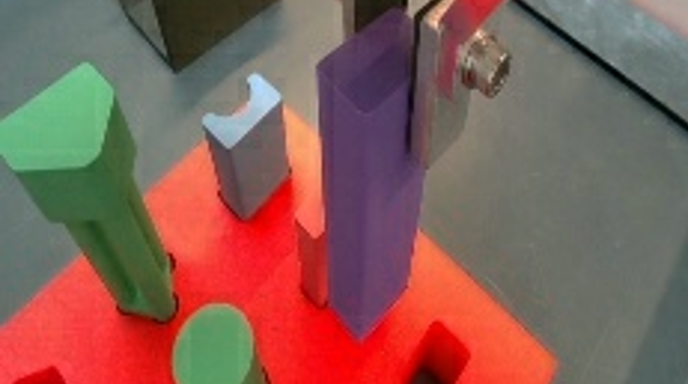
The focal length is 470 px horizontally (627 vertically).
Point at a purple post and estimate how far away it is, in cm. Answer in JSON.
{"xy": [370, 180], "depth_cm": 14.1}
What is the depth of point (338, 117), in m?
0.135
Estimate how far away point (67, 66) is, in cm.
39.4
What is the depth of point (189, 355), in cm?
18.7
